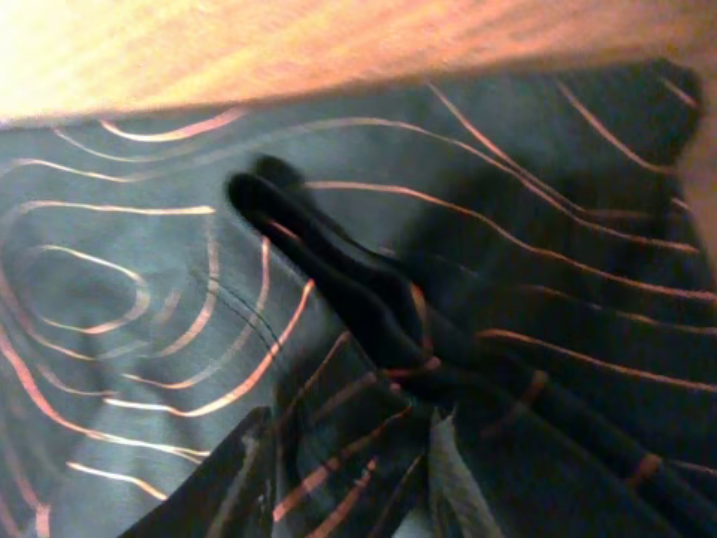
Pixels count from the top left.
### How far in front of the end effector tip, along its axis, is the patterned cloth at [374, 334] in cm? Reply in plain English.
Measured along the approach axis, the fingertips are short of the patterned cloth at [374, 334] by 2.4 cm.

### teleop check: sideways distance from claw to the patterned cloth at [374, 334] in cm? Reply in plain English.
Compared with the fingertips, the patterned cloth at [374, 334] sits off to the side by 0.6 cm to the right.

